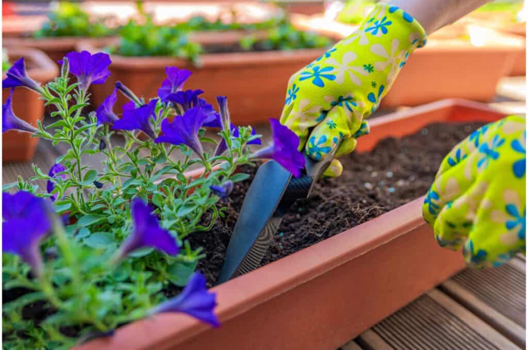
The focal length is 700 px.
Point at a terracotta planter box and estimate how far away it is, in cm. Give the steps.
Location: (215, 78)
Endpoints: (78, 48), (320, 54)
Span in the image = √((320 − 78)² + (54 − 48)²) = 242 px
Actual span ≈ 48.0 cm
Distance = focal length × actual span ÷ span in the image = 700 × 48.0 ÷ 242 = 138.8 cm
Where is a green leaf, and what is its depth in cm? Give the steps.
Location: (181, 271)
Endpoints: (170, 281), (197, 260)
Span in the image = √((197 − 170)² + (281 − 260)²) = 34 px
Actual span ≈ 3.1 cm
Distance = focal length × actual span ÷ span in the image = 700 × 3.1 ÷ 34 = 63.8 cm
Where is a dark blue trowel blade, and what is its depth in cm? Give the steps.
Location: (256, 220)
Endpoints: (223, 282), (278, 163)
Span in the image = √((278 − 223)² + (282 − 163)²) = 131 px
Actual span ≈ 12.7 cm
Distance = focal length × actual span ÷ span in the image = 700 × 12.7 ÷ 131 = 67.9 cm
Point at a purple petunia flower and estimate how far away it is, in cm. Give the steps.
Location: (193, 302)
Endpoints: (149, 312), (216, 301)
Span in the image = √((216 − 149)² + (312 − 301)²) = 68 px
Actual span ≈ 5.7 cm
Distance = focal length × actual span ÷ span in the image = 700 × 5.7 ÷ 68 = 58.7 cm
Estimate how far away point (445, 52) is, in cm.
159.3
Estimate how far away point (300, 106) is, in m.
0.762
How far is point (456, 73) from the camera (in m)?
1.657
